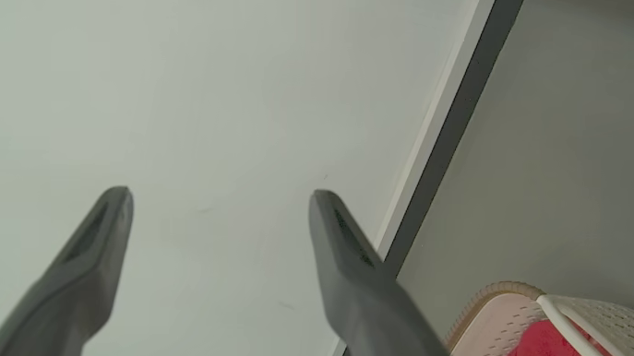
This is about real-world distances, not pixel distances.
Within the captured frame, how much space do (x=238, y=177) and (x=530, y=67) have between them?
16.16 inches

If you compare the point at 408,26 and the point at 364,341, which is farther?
the point at 408,26

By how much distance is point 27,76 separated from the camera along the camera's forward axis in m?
0.490

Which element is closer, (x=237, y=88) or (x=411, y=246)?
(x=237, y=88)

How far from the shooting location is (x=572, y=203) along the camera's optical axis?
0.570m

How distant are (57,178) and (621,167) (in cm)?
66.7

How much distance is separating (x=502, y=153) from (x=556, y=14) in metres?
0.183

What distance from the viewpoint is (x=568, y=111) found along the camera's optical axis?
0.581m

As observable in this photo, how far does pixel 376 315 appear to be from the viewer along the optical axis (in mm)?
78

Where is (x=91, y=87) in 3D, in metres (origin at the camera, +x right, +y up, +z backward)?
(-0.280, 0.115, -0.522)

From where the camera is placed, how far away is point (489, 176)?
68.5 centimetres

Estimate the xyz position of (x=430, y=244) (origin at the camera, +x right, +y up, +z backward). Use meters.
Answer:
(0.181, -0.110, -0.791)

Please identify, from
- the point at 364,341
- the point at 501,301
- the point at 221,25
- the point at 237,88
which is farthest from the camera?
the point at 237,88

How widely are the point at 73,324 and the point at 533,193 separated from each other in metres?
0.628

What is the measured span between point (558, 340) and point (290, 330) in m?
0.510

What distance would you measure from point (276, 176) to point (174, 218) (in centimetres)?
16.7

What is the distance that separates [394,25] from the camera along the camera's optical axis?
0.610 m

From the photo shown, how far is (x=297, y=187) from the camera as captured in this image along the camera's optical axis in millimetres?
699

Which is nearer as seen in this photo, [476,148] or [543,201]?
[543,201]

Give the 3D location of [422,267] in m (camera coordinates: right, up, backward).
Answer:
(0.171, -0.149, -0.804)

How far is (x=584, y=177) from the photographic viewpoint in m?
0.558

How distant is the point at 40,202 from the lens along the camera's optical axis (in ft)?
1.899

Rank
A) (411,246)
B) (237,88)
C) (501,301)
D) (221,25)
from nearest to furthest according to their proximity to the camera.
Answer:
(501,301), (221,25), (237,88), (411,246)
